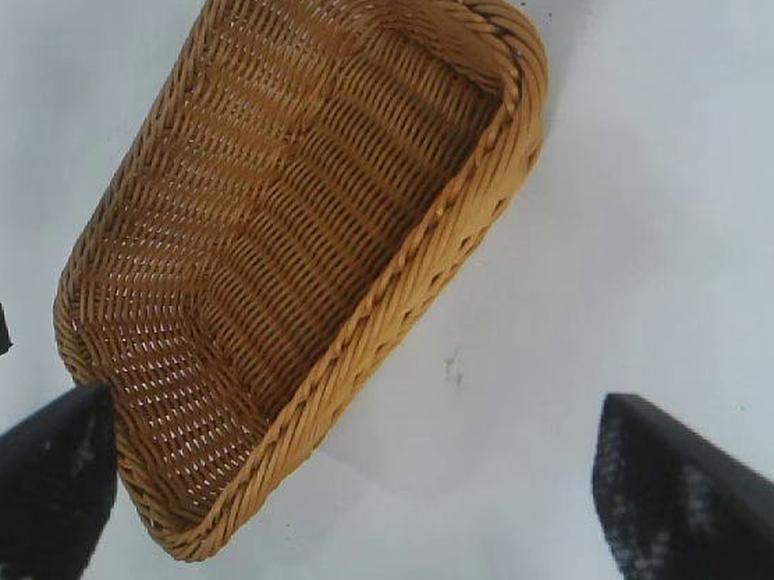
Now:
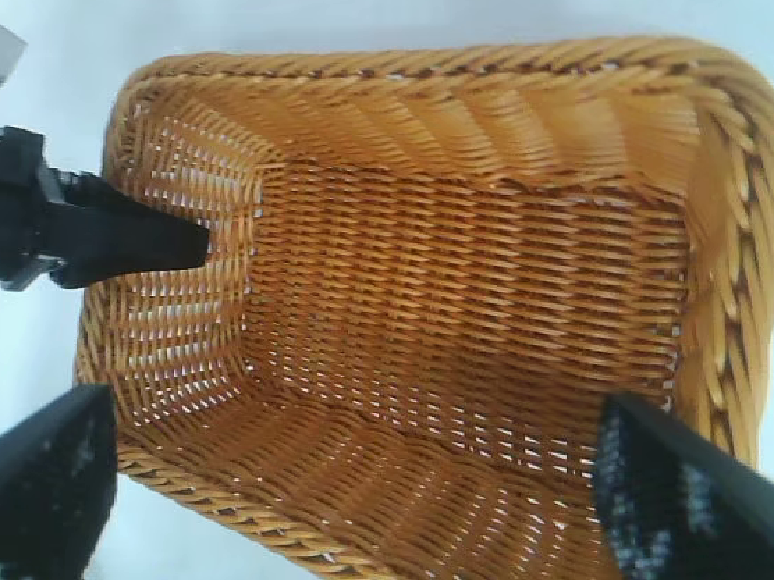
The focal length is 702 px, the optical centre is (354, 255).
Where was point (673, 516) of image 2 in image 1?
on the gripper
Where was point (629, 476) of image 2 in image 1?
on the gripper
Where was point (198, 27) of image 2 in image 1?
hidden
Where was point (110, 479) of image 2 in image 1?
on the gripper
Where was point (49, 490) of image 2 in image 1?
on the gripper
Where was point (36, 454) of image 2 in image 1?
on the gripper
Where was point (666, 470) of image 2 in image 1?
on the gripper
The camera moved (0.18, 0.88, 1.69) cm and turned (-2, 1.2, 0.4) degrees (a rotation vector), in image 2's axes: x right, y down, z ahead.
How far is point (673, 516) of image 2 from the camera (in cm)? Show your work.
Match in image 1: it moves with the camera, so can't triangulate
Estimated depth ≈ 9.6 cm
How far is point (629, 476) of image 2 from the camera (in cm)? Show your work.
Match in image 1: it moves with the camera, so can't triangulate
Estimated depth ≈ 10.7 cm
